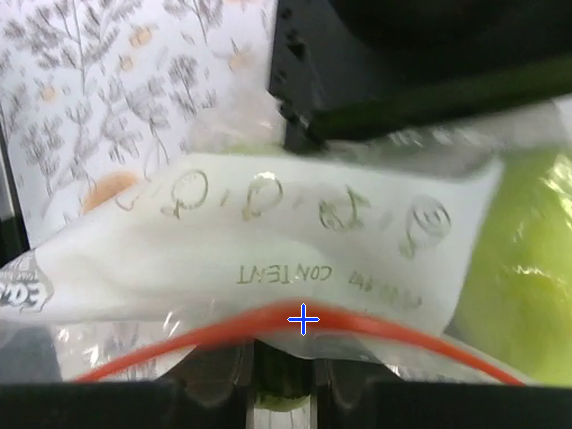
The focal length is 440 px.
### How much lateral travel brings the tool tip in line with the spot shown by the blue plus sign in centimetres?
Right: 0.4 centimeters

